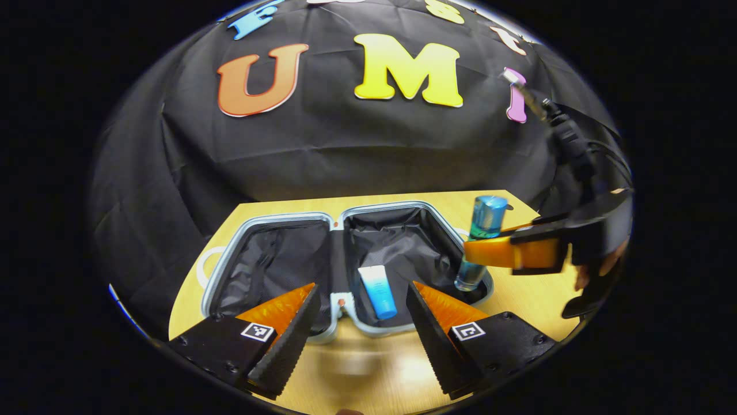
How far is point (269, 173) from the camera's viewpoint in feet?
1.715

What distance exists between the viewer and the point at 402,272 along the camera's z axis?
330 millimetres

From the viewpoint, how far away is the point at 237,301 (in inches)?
8.25

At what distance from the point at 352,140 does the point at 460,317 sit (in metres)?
0.528

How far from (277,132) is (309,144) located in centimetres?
11.1

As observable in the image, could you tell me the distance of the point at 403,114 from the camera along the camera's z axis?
466mm

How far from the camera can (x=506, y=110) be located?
0.444m

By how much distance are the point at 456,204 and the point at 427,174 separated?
0.154 meters

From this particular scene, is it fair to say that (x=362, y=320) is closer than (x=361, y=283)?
Yes

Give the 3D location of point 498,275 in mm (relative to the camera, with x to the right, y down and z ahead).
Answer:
(286, 159, 304)

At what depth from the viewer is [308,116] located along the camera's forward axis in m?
0.449

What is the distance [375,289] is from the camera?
0.274 meters

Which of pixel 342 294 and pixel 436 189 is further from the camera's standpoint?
pixel 436 189

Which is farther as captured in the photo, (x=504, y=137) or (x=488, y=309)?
(x=504, y=137)

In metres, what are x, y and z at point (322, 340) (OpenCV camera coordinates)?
(-0.061, 0.199, 0.186)

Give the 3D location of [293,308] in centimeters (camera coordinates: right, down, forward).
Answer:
(-4.8, 7.3, 9.9)

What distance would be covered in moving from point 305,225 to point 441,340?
1.226 ft

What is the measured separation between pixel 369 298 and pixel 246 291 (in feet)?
0.684

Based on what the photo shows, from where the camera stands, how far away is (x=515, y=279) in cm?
28.1

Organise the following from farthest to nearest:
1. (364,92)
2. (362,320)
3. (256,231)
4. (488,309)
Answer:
1. (364,92)
2. (256,231)
3. (488,309)
4. (362,320)

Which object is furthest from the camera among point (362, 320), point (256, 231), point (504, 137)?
point (504, 137)

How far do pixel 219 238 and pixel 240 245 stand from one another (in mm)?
152

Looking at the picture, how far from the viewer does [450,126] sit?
0.492m
